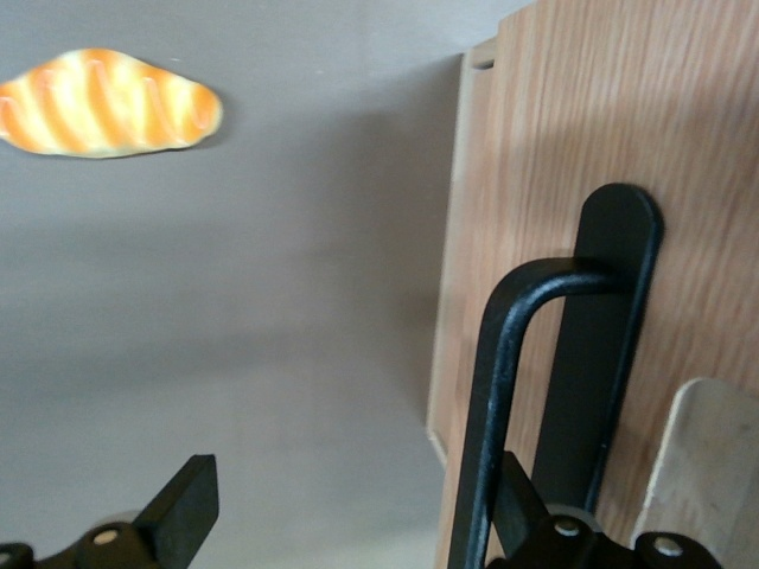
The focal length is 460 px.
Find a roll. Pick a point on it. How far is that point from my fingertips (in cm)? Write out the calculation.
Where the fingertips would meet: pixel (348, 438), depth ~ 16.3 cm
Roll: pixel (107, 101), depth ~ 27.8 cm
Forward = object depth - fingertip depth = 27.8 - 16.3 = 11.5 cm
Right of the fingertips ~ -15.6 cm
Down from the fingertips ~ -16.8 cm
Total distance = sqrt(forward**2 + right**2 + down**2) = sqrt(11.5**2 + (-15.6)**2 + (-16.8)**2) = 25.6 cm
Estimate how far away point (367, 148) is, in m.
0.35
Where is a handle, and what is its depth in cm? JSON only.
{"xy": [499, 391], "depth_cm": 13.0}
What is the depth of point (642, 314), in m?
0.13
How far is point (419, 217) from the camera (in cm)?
37.6
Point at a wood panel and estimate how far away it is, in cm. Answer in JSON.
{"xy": [568, 155], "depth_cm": 15.9}
